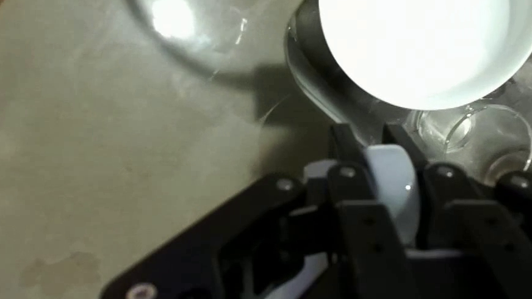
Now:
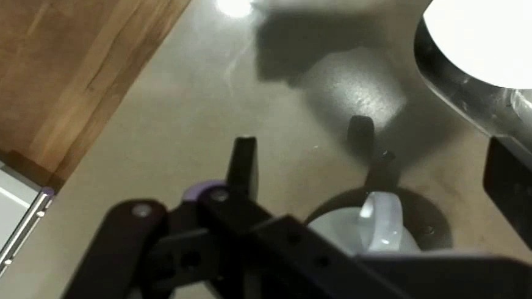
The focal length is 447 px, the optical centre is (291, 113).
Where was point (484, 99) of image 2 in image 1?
[389, 122]
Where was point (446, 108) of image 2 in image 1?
[323, 118]
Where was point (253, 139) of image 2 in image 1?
moved
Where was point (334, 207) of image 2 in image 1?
hidden
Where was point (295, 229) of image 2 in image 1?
on the gripper
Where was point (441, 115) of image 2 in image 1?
[318, 125]
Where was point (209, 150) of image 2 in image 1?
[48, 156]
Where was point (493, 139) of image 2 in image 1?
on the gripper
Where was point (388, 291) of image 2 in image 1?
on the gripper
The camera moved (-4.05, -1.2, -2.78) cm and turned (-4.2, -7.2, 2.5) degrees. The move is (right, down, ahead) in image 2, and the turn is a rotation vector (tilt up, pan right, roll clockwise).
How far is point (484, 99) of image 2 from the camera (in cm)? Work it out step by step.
Same point in image 1: (389, 122)
Lens distortion: small
Without the rotation = (389, 122) rotated by (4.2, 7.2, -2.5) degrees = (450, 83)
Parallax in x = 450 − 484 = -34 px
Pixels from centre = 450 − 291 = 159 px
Depth = (focal length × move right − pixels from centre × move ahead) / parallax = (447 × (-4.05) − 159 × (-2.78)) / (-34) = (-1810.35 − (-442.02)) / (-34) = -1368.33 / (-34) = 40.2 cm
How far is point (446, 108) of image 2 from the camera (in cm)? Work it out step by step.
Same point in image 1: (323, 118)
Lens distortion: small
Without the rotation = (323, 118) rotated by (4.2, 7.2, -2.5) degrees = (380, 82)
Parallax in x = 380 − 446 = -66 px
Pixels from centre = 380 − 291 = 89 px
Depth = (focal length × move right − pixels from centre × move ahead) / parallax = (447 × (-4.05) − 89 × (-2.78)) / (-66) = (-1810.35 − (-247.42)) / (-66) = -1562.93 / (-66) = 23.7 cm
